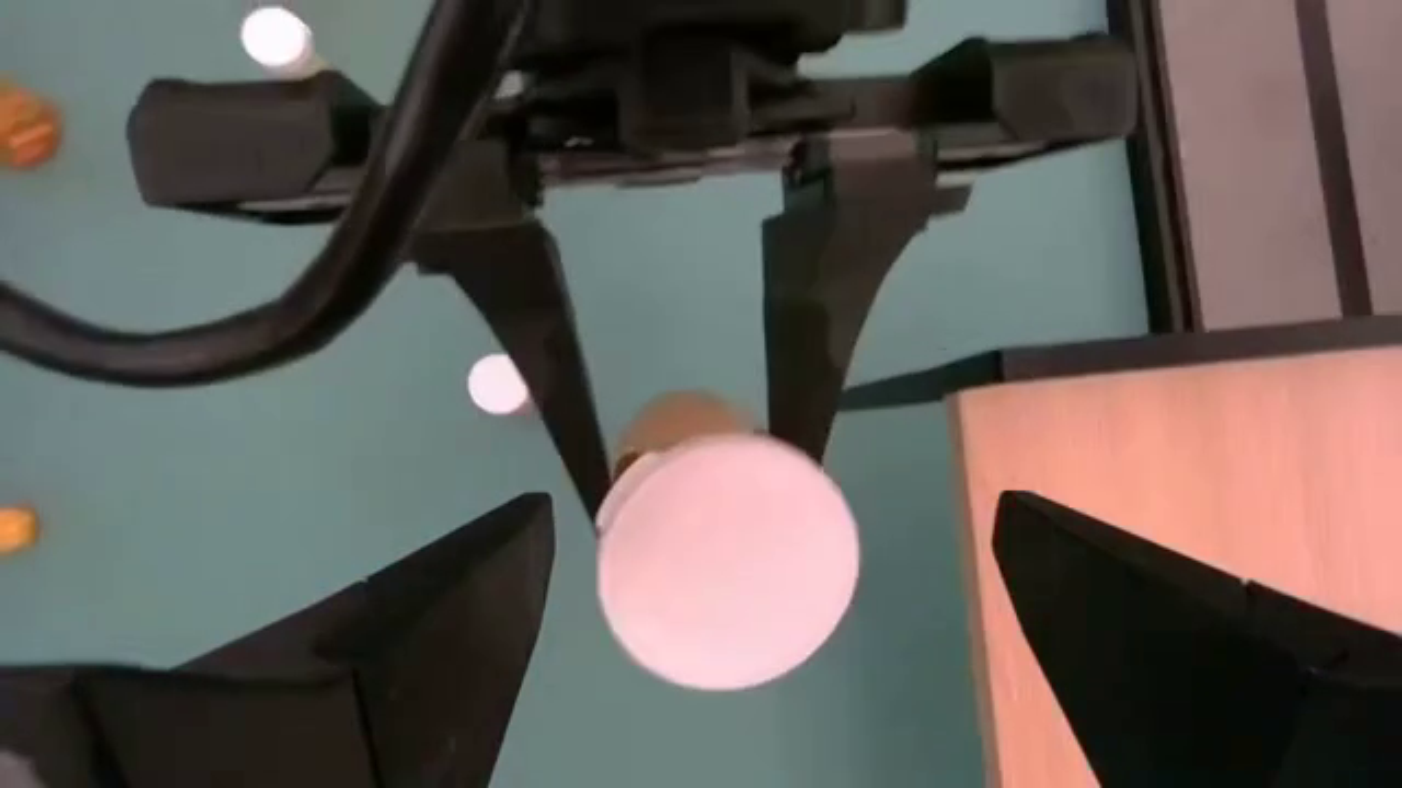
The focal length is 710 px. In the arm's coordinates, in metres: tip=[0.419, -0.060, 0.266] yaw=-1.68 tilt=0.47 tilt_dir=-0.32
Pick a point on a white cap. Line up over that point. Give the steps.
White cap: at (728, 526)
Where the gripper would land: (762, 513)
Gap right in the picture ≈ -0.005 m
Gap up in the picture ≈ -0.003 m
Picture right, in the arm's axes = (cos(yaw), sin(yaw)) = (cos(-1.68), sin(-1.68)) = (-0.109, -0.994)
Picture up, in the arm's axes = (-sin(yaw), cos(yaw)) = (0.994, -0.109)
Move = gap right × picture right + gap up × picture up = -0.005 × (-0.109, -0.994) + (-0.003) × (0.994, -0.109) = (-0.002, 0.005) m
New position = tip + move = (0.419, -0.060) + (-0.002, 0.005) = (0.417, -0.055) m
Distance to move = √((-0.002)² + 0.005²) = 0.005 m
Lined up before the move (within 0.02 m)? 0.005 < 0.02, so yes
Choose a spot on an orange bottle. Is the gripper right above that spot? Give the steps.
Orange bottle: at (31, 128)
Where the gripper would land: (762, 513)
Gap right in the picture ≈ -0.312 m
Gap up in the picture ≈ 0.167 m
Picture right, in the arm's axes = (cos(yaw), sin(yaw)) = (cos(-1.68), sin(-1.68)) = (-0.109, -0.994)
Picture up, in the arm's axes = (-sin(yaw), cos(yaw)) = (0.994, -0.109)
Move = gap right × picture right + gap up × picture up = -0.312 × (-0.109, -0.994) + 0.167 × (0.994, -0.109) = (0.200, 0.292) m
New position = tip + move = (0.419, -0.060) + (0.200, 0.292) = (0.619, 0.232) m
Distance to move = √(0.200² + 0.292²) = 0.354 m
Lined up (within 0.02 m)? 0.354 ≥ 0.02, so no
